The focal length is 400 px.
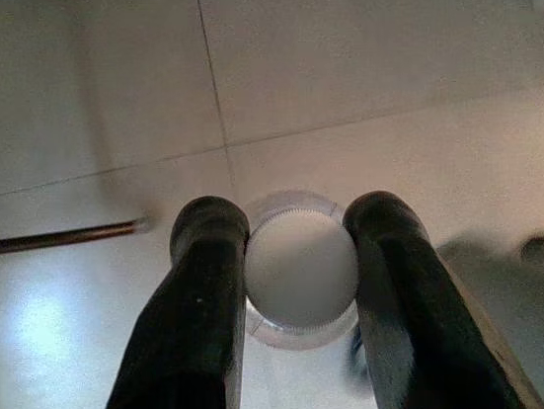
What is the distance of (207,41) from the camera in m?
0.641

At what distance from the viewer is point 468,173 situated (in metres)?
0.614

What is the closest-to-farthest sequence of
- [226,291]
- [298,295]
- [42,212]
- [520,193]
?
[226,291] < [298,295] < [520,193] < [42,212]

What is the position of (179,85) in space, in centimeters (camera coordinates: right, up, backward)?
(-15.0, 19.3, -65.1)

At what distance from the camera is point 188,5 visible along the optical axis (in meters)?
0.638

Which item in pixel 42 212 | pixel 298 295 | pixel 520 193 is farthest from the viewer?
pixel 42 212

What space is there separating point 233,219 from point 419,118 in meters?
0.595

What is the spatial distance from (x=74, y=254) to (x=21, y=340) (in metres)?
0.204

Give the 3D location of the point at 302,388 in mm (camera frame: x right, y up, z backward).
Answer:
(51, -308, -673)

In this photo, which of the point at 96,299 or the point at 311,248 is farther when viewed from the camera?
the point at 96,299

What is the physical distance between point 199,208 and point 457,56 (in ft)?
2.069

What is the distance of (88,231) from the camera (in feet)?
1.932

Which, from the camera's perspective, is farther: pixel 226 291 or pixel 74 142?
pixel 74 142

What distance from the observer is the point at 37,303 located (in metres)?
0.719

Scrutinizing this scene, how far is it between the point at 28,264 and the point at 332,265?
0.774m

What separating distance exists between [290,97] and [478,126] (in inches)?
11.40

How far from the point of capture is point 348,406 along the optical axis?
65.8 cm

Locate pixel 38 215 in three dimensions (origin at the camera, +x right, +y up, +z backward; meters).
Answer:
(-0.409, -0.020, -0.699)

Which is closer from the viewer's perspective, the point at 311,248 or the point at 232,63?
the point at 311,248

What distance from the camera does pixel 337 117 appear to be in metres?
0.640

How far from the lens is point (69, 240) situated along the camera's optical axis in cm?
56.7

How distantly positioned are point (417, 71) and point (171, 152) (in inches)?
16.05

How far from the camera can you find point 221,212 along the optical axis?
9.0 centimetres
